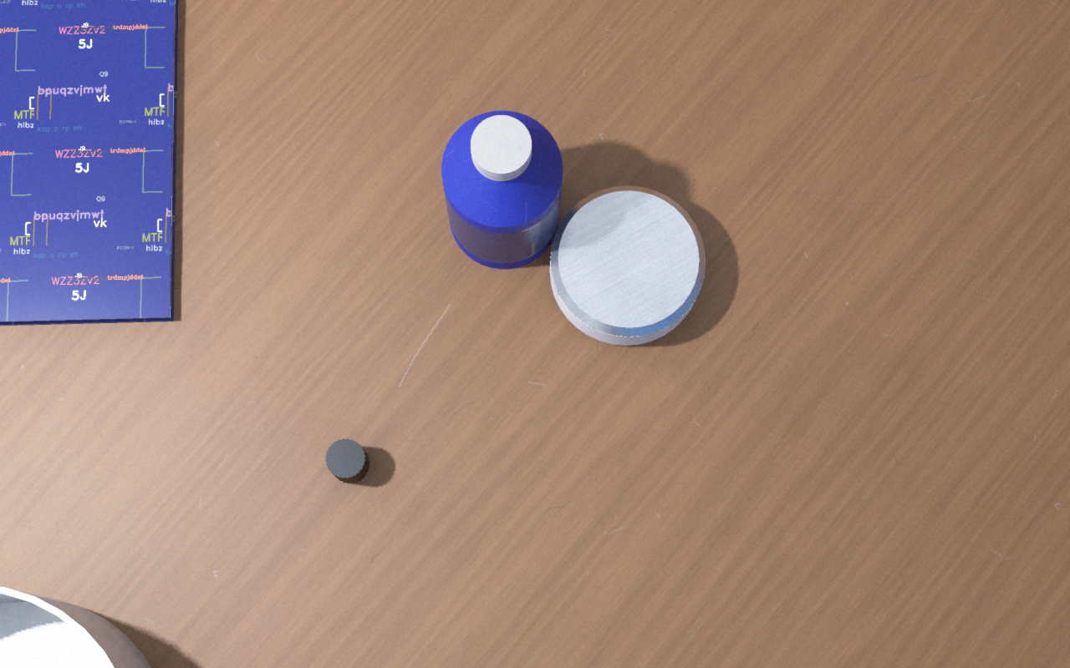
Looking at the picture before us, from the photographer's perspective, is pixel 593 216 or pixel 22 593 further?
pixel 593 216

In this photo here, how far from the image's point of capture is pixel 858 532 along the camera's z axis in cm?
91.4

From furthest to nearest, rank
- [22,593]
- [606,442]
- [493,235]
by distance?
[606,442] → [493,235] → [22,593]

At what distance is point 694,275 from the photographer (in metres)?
0.905

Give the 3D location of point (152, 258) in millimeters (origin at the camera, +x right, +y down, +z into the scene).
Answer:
(-213, -42, 929)

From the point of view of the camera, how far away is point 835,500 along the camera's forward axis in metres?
0.917

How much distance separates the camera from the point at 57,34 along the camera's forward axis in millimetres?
954

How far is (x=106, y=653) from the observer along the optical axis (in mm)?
808

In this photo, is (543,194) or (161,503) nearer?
(543,194)

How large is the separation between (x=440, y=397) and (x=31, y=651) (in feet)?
0.850

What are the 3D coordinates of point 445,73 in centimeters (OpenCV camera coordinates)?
(-5.2, -15.1, 96.3)

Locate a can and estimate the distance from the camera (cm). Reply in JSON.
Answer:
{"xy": [627, 265], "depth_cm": 90.6}

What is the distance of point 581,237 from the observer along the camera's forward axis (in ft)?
2.982

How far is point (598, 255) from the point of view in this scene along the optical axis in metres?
0.907

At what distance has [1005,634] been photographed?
90.4 centimetres

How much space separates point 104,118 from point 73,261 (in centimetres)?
8.4

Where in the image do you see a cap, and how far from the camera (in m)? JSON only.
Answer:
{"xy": [347, 461], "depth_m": 0.891}

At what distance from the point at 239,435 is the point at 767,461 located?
0.293m

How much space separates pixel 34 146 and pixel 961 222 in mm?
528
